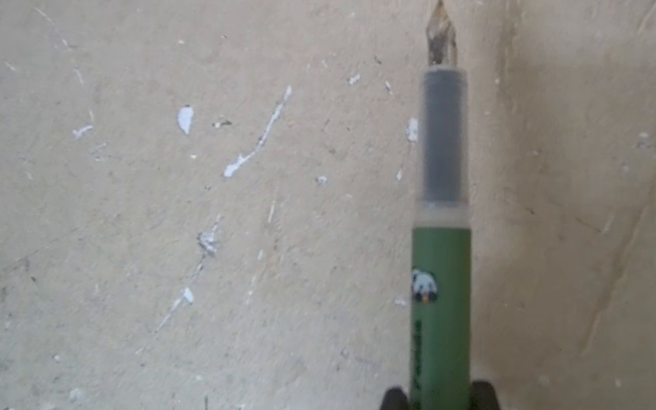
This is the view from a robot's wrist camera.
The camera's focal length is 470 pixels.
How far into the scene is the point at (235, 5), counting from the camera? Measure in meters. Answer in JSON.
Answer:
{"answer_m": 0.145}
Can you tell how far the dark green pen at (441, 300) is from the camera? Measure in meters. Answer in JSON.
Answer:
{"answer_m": 0.084}
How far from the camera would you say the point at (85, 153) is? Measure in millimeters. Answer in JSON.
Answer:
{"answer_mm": 164}
